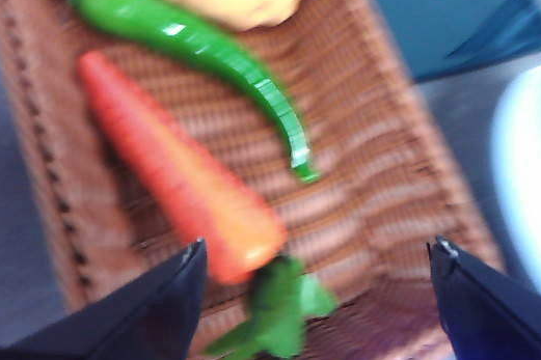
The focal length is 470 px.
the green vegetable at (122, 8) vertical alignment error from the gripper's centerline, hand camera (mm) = 58 up
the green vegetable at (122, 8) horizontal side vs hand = left
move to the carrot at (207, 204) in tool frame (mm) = 55 to the left / 28 down / 97 forward
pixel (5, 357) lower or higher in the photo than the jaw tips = lower
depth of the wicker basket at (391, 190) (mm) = 282
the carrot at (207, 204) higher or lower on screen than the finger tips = higher
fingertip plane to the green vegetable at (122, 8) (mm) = 152
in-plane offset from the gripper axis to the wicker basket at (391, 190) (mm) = 42 to the right / 45 down
